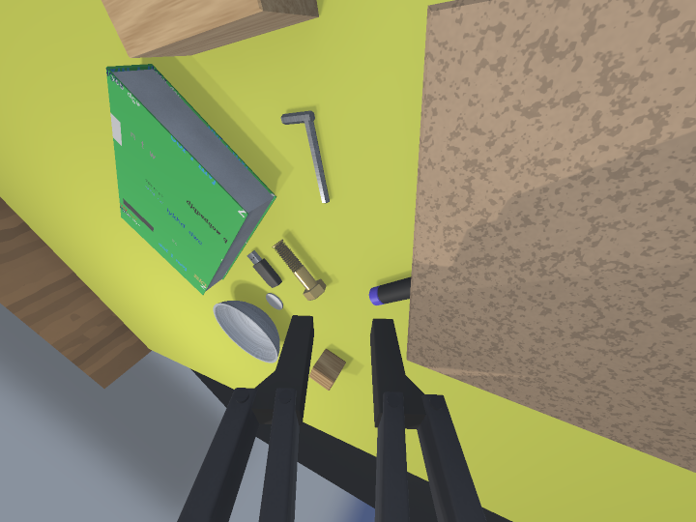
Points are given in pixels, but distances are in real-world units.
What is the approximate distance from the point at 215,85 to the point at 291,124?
0.216 feet

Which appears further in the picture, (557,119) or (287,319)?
(287,319)

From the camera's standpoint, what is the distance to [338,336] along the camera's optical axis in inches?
11.42

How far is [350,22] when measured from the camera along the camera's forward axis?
12.3 cm

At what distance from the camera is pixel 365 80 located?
13.4 cm

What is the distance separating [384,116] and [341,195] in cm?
5.7

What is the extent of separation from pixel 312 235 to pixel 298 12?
0.441ft

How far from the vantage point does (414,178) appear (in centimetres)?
15.0

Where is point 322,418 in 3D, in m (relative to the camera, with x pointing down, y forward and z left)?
(0.283, 0.480, 0.046)

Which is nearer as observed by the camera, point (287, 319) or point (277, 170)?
point (277, 170)

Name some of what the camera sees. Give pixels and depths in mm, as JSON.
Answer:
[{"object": "cube", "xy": [327, 369], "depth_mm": 302}, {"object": "bolt", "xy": [301, 273], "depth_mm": 234}, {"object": "coin", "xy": [275, 301], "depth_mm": 310}, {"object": "hex key", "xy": [313, 146], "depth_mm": 164}, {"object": "plug", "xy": [265, 270], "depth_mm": 269}, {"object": "book", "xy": [180, 178], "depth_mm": 206}]

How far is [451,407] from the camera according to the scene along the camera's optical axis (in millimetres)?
262

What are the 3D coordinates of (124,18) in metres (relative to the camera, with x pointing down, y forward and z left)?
(-0.122, 0.134, 0.112)

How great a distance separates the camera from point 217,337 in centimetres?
51.3

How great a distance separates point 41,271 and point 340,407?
102.7 cm

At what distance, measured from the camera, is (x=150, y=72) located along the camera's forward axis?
19.5cm

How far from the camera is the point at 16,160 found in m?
0.488

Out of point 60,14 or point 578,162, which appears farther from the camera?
point 60,14
